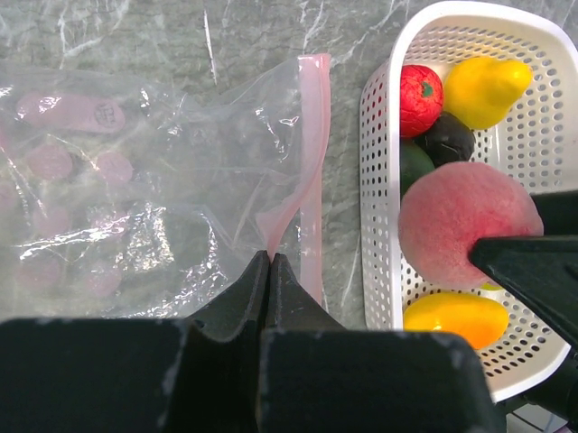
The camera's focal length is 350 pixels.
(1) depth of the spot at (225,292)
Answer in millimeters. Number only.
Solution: 99
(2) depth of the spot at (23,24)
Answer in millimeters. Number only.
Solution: 253
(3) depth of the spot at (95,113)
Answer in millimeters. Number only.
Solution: 273
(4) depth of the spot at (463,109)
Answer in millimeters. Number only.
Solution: 356
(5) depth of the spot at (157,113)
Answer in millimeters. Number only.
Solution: 289
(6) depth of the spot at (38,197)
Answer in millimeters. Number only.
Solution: 263
